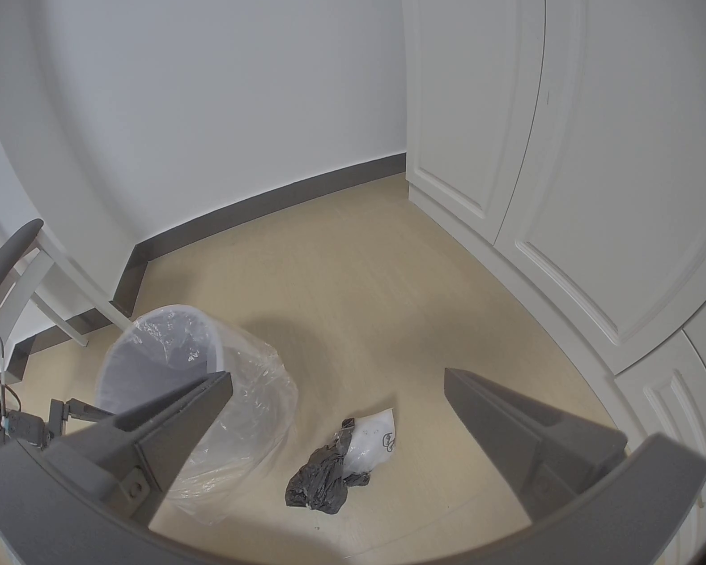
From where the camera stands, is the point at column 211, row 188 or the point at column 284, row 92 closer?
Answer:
Out of the point at column 211, row 188 and the point at column 284, row 92, closest to the camera is the point at column 284, row 92.
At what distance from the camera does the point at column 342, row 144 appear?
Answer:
Looking through the camera, the point at column 342, row 144 is about 30.4 inches away.
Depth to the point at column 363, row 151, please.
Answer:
Judging by eye, the point at column 363, row 151 is 32.6 inches from the camera.
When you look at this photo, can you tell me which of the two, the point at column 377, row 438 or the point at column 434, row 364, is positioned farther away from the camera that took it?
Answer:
When the point at column 377, row 438 and the point at column 434, row 364 are compared by camera distance, the farther is the point at column 434, row 364.
